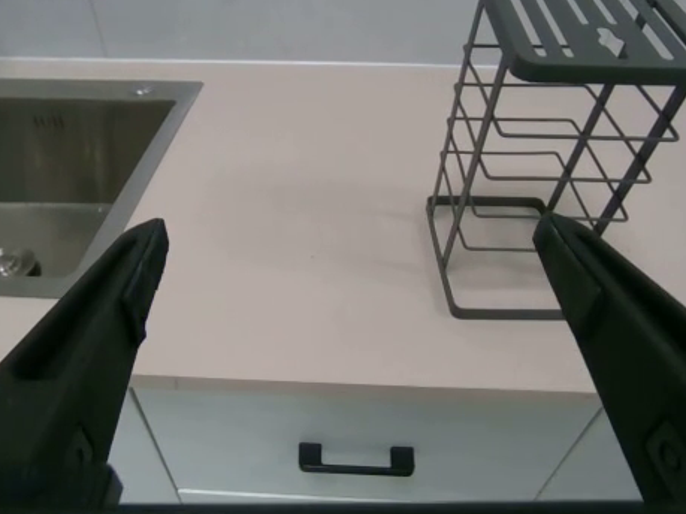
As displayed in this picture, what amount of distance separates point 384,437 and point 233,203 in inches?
10.22

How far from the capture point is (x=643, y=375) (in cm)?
9.0

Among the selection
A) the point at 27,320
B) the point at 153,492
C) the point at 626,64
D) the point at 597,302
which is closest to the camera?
the point at 597,302

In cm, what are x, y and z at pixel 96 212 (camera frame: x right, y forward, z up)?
(-36.4, 70.4, 6.5)

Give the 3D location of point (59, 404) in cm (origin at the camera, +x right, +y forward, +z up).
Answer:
(-4.3, 7.1, -2.2)

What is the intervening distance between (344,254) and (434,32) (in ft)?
1.561

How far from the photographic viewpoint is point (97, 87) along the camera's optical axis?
2.169 ft

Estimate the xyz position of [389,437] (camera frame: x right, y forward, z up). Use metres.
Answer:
(0.038, 0.409, -0.151)

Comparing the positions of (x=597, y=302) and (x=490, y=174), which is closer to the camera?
(x=597, y=302)

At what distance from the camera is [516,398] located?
1.140 feet

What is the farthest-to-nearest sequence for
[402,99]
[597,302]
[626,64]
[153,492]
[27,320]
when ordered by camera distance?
[402,99], [153,492], [27,320], [626,64], [597,302]

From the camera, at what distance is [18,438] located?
0.213 feet

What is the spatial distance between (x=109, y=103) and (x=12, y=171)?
19.2cm

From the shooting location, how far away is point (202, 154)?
0.549 m

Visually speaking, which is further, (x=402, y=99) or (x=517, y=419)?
(x=402, y=99)

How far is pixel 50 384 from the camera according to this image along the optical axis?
7.4 cm

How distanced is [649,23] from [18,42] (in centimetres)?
82.1

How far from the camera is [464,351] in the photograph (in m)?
0.364

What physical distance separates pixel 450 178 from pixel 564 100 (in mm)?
288

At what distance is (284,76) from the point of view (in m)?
0.716

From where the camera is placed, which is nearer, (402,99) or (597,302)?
(597,302)

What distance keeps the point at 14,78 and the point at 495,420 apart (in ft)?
2.524

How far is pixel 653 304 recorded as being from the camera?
9.5 centimetres
